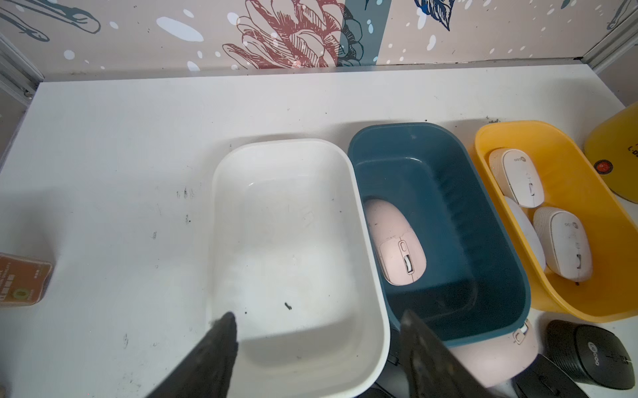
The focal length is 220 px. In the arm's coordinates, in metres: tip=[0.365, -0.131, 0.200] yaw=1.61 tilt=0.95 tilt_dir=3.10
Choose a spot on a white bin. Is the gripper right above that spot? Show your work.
White bin: at (282, 224)
Going straight down, the gripper lands at: (300, 319)
Error right in the picture: about -0.026 m
Error up in the picture: about 0.107 m
Picture right, in the arm's axes = (cos(yaw), sin(yaw)) = (cos(1.61), sin(1.61)) = (-0.039, 0.999)
Picture up, in the arm's axes = (-sin(yaw), cos(yaw)) = (-0.999, -0.039)
Move = error right * picture right + error up * picture up = -0.026 * (-0.039, 0.999) + 0.107 * (-0.999, -0.039) = (-0.106, -0.030) m
Target = tip + move = (0.365, -0.131) + (-0.106, -0.030) = (0.259, -0.161) m
Length of the move = sqrt((-0.106)^2 + (-0.030)^2) = 0.110 m
Lined up (within 0.02 m)? 0.110 >= 0.02, so no
